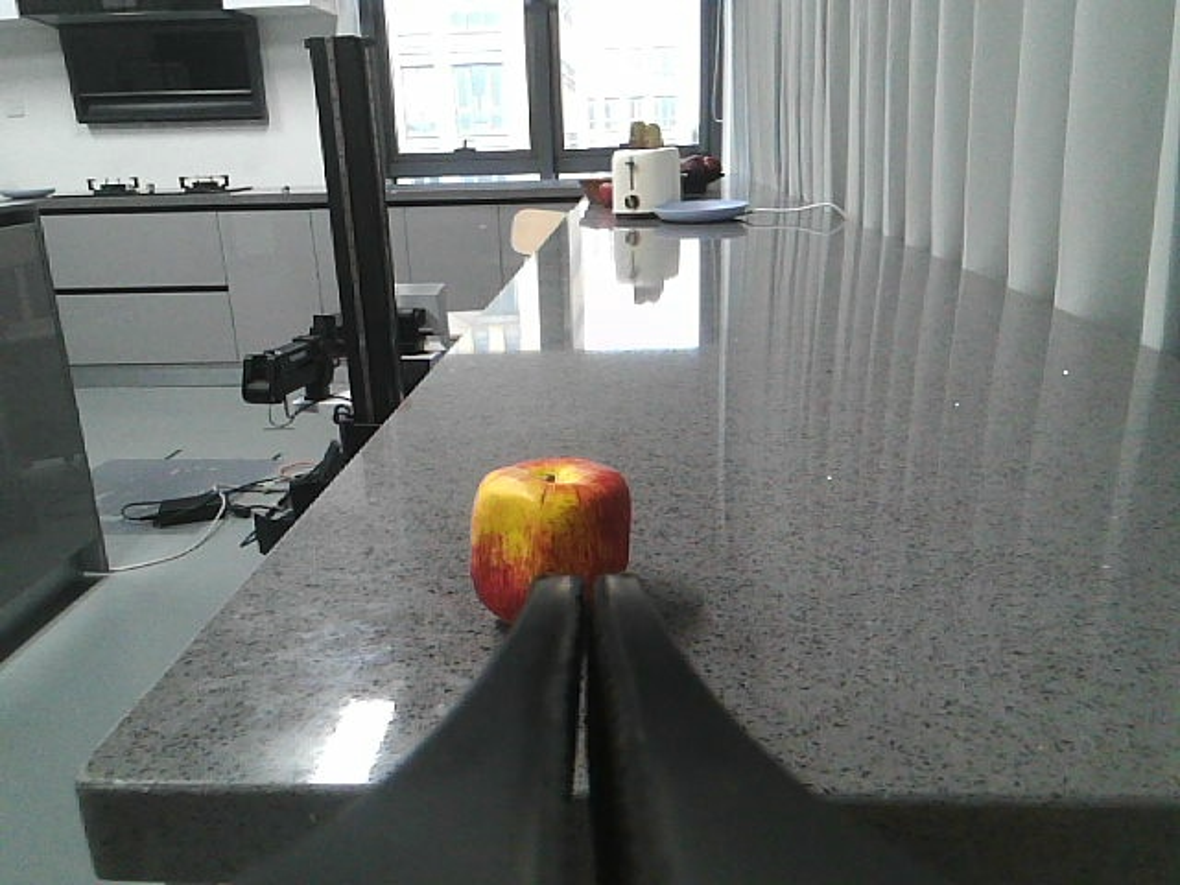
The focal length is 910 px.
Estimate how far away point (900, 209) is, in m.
1.690
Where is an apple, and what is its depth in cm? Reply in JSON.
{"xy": [552, 526], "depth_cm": 36.0}
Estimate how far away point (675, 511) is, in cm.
51.0
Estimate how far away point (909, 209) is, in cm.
159.2
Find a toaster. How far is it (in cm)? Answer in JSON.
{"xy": [646, 179], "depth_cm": 226.9}
